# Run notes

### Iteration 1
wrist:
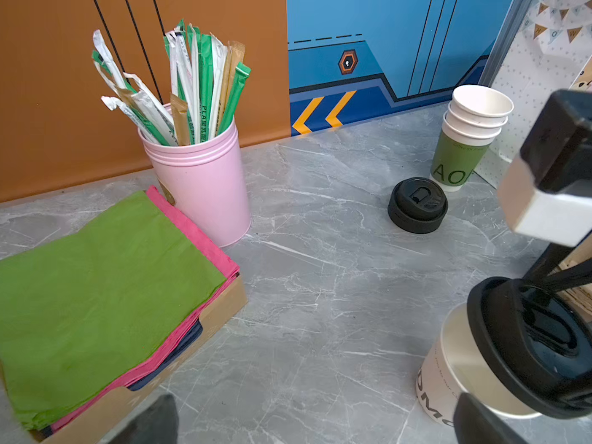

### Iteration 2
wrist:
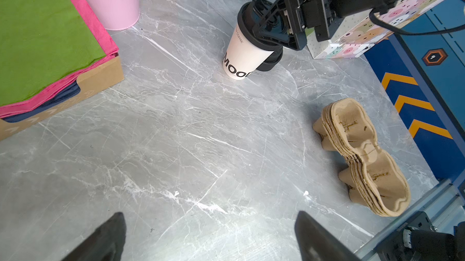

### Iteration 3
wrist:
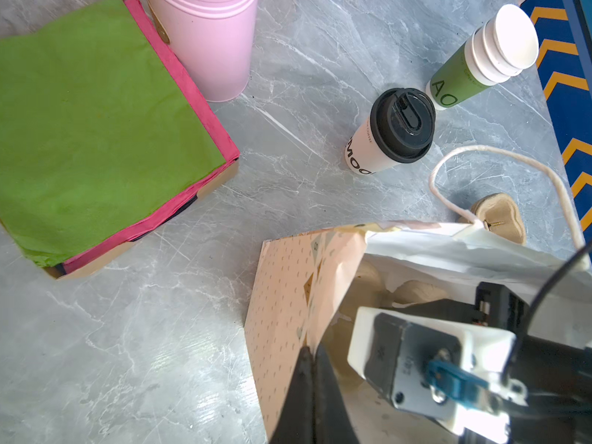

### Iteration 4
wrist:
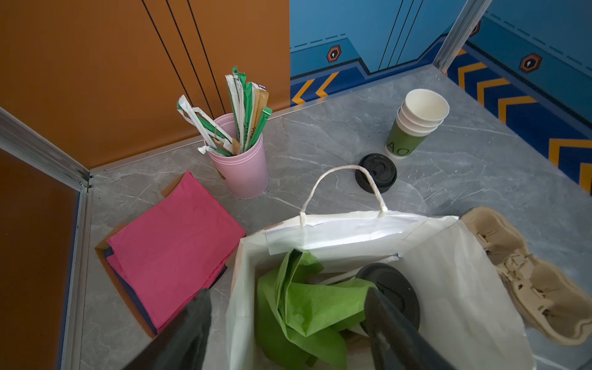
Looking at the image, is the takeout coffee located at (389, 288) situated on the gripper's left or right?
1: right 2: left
1

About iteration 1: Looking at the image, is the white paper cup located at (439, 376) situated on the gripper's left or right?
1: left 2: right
2

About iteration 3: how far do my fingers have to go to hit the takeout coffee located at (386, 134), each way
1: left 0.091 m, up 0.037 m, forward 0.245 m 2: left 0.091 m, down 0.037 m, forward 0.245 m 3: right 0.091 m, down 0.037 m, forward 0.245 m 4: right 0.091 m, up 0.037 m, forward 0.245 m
4

